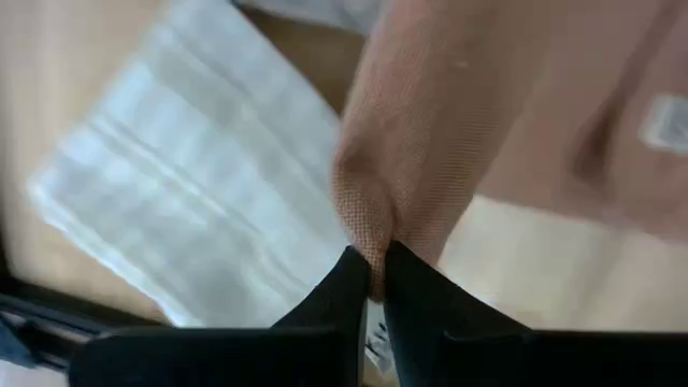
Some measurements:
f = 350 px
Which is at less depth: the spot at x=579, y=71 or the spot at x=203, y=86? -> spot at x=579, y=71
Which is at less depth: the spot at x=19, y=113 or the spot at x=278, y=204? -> spot at x=278, y=204
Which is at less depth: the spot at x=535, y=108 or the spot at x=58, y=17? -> spot at x=535, y=108
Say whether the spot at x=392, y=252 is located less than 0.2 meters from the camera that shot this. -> Yes
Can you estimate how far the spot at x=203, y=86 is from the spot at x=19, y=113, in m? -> 0.163
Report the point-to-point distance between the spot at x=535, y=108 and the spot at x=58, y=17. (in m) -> 0.311
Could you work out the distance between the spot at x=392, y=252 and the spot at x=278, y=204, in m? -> 0.135
